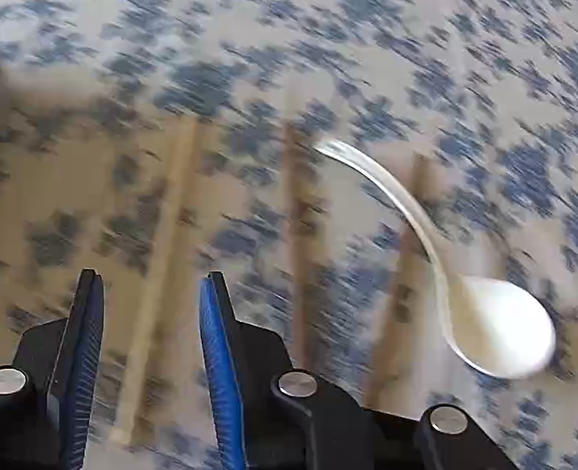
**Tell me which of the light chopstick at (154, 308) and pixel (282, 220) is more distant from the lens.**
Pixel (282, 220).

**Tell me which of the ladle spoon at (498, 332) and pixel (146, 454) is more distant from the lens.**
The ladle spoon at (498, 332).

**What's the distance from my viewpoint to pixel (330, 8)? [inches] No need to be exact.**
About 15 inches.

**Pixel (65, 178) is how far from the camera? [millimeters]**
About 253 millimeters.

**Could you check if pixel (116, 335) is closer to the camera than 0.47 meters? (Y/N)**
Y.

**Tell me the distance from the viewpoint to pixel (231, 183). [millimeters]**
About 270 millimeters.

